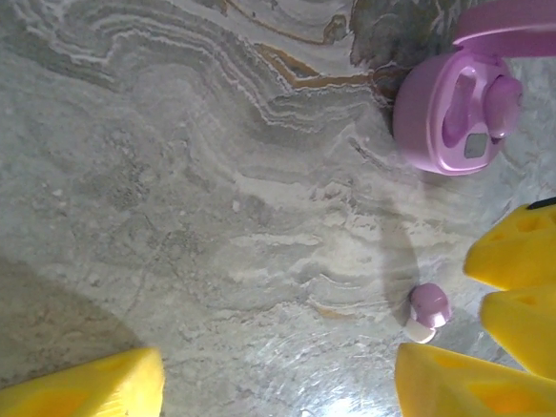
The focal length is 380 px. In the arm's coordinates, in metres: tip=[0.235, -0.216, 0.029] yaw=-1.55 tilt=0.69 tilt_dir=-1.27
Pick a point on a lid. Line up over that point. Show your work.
Lid: pixel (524, 26)
Going straight down, the gripper lands at: (234, 332)
Gap right in the picture ≈ 0.061 m
Gap up in the picture ≈ 0.081 m
Picture right, in the arm's axes = (cos(yaw), sin(yaw)) = (cos(-1.55), sin(-1.55)) = (0.021, -1.000)
Picture up, in the arm's axes = (-sin(yaw), cos(yaw)) = (1.000, 0.021)
Move = gap right × picture right + gap up × picture up = 0.061 × (0.021, -1.000) + 0.081 × (1.000, 0.021) = (0.082, -0.059) m
Target = tip + move = (0.235, -0.216) + (0.082, -0.059) = (0.317, -0.275) m
Distance to move = √(0.082² + (-0.059)²) = 0.101 m
Lined up before the move (within 0.02 m)? 0.101 ≥ 0.02, so no
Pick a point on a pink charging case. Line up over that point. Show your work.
Pink charging case: pixel (458, 102)
Going straight down, the gripper lands at: (234, 332)
Gap right in the picture ≈ 0.075 m
Gap up in the picture ≈ 0.063 m
Picture right, in the arm's axes = (cos(yaw), sin(yaw)) = (cos(-1.55), sin(-1.55)) = (0.021, -1.000)
Picture up, in the arm's axes = (-sin(yaw), cos(yaw)) = (1.000, 0.021)
Move = gap right × picture right + gap up × picture up = 0.075 × (0.021, -1.000) + 0.063 × (1.000, 0.021) = (0.065, -0.074) m
Target = tip + move = (0.235, -0.216) + (0.065, -0.074) = (0.300, -0.290) m
Distance to move = √(0.065² + (-0.074)²) = 0.098 m
Lined up before the move (within 0.02 m)? 0.098 ≥ 0.02, so no
